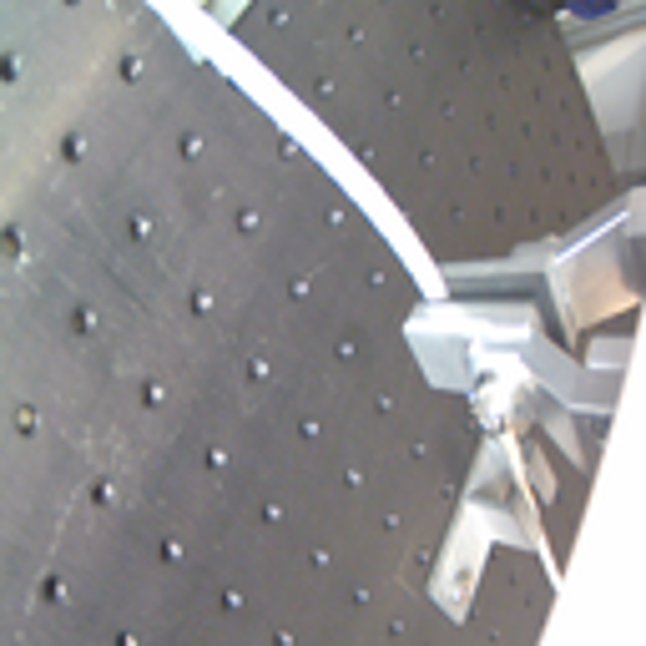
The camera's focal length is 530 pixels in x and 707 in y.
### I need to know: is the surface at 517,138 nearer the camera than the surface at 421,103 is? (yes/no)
no

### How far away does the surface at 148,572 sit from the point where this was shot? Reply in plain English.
Estimated at 131 mm.

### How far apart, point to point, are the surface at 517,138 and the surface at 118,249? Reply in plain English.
They're about 194 mm apart.

